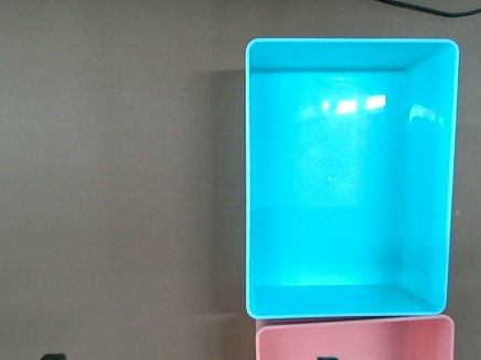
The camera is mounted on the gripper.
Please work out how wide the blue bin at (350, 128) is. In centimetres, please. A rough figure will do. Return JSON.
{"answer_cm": 25}
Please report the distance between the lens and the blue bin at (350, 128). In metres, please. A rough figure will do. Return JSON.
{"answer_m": 0.58}
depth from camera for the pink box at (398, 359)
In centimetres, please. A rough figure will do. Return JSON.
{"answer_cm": 61}
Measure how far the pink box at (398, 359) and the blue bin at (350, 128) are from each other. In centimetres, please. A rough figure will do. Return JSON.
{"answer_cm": 34}
